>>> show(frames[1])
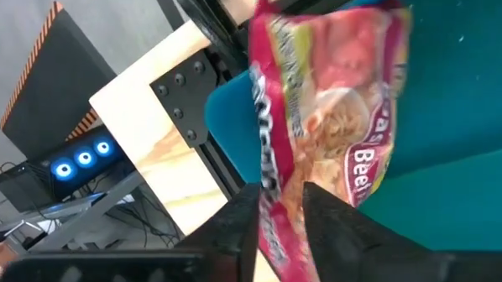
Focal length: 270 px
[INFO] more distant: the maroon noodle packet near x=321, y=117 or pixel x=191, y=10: pixel x=191, y=10
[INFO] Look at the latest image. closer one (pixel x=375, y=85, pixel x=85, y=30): pixel x=375, y=85
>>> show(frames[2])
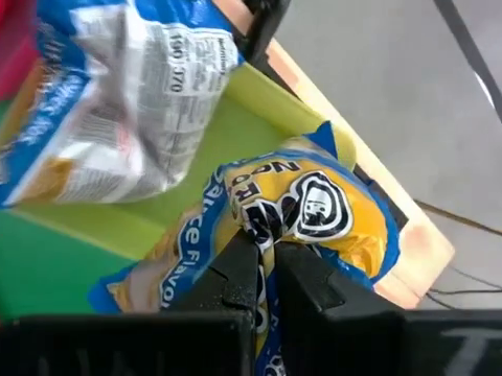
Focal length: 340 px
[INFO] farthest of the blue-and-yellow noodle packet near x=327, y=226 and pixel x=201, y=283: blue-and-yellow noodle packet near x=327, y=226
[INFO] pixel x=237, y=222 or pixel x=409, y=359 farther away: pixel x=237, y=222
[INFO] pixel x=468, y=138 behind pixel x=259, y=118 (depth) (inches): 43.7
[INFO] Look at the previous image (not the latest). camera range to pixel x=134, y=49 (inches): 50.1
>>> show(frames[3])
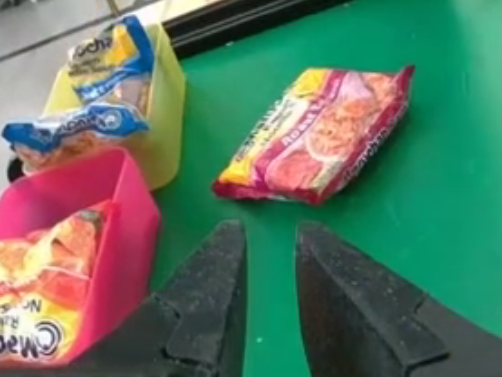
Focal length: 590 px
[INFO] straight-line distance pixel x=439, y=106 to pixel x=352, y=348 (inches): 15.4
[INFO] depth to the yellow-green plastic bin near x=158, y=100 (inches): 20.1
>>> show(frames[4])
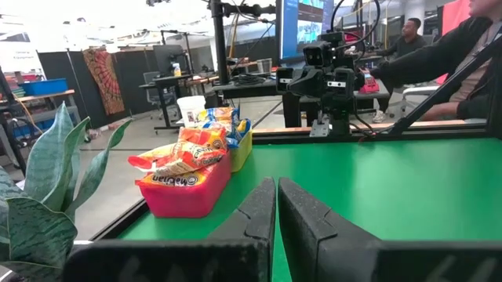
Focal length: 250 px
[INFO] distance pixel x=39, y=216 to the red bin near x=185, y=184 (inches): 9.1
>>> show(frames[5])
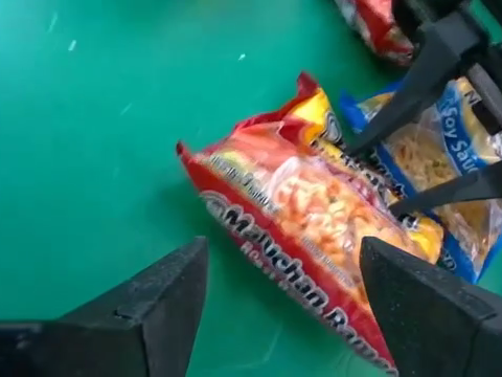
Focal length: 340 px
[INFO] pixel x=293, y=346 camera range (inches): 6.1
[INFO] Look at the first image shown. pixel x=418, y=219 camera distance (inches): 7.6
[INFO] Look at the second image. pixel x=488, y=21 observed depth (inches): 52.7
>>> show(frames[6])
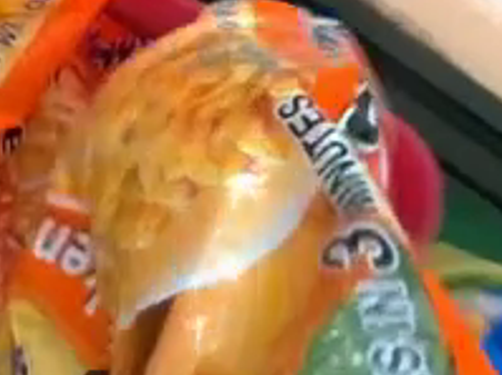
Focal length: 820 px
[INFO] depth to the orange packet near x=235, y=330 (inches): 3.2
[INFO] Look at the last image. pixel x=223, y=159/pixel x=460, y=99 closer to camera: pixel x=223, y=159
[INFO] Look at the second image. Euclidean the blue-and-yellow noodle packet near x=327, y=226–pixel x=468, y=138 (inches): 60.9
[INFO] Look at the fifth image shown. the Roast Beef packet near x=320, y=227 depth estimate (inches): 5.5
